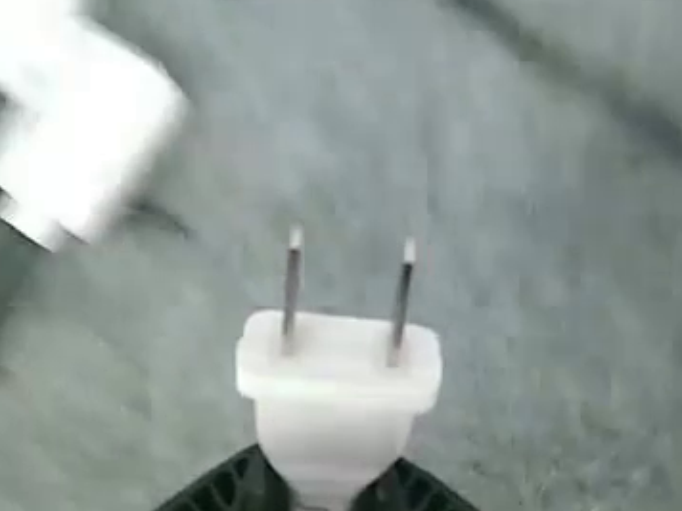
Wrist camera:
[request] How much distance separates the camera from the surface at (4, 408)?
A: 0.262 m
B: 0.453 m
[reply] A
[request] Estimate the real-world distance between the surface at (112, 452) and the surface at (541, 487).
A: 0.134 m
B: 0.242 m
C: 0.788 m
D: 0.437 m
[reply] A
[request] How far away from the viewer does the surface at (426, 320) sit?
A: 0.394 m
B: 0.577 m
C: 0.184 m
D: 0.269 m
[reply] D
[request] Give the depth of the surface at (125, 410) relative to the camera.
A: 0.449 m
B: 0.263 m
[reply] B
